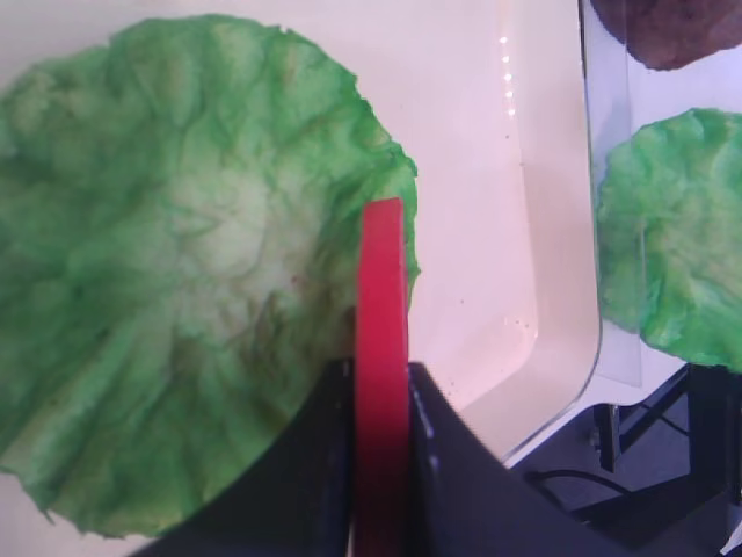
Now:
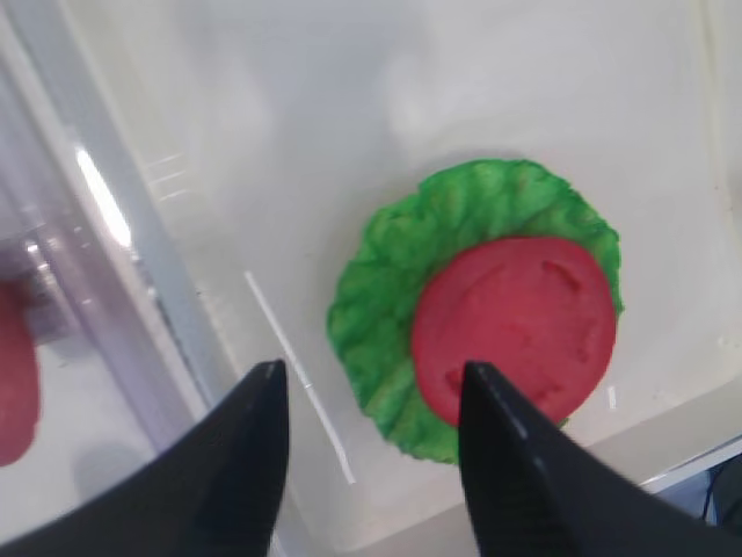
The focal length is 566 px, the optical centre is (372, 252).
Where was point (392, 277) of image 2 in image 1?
[57, 203]
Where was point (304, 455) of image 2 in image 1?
out of view
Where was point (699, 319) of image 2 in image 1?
[490, 296]
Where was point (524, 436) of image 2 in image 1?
on the gripper
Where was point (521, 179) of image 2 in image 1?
[287, 61]
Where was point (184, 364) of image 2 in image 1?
out of view
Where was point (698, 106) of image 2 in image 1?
[489, 33]
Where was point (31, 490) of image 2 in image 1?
out of view
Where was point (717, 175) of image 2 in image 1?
[506, 124]
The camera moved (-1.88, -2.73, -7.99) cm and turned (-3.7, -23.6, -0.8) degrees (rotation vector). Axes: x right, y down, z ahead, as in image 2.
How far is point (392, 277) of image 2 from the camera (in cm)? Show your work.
Same point in image 1: (57, 203)
Lens distortion: small
With the camera's turn undone = (57, 203) rotated by (3.7, 23.6, 0.8) degrees = (317, 171)
Disparity in y = 171 - 277 = -106 px
Pixels from centre = 171 - 252 = -81 px
Depth = (focal length * move down - pixels from centre * move ahead) / disparity = (566 * (-2.73) - (-81) * (-7.99)) / (-106) = (-1545.18 - 647.19) / (-106) = -2192.37 / (-106) = 20.7 cm
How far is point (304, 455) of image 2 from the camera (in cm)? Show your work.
Same point in image 1: out of view, so can't triangulate
Estimated depth: about 23.9 cm
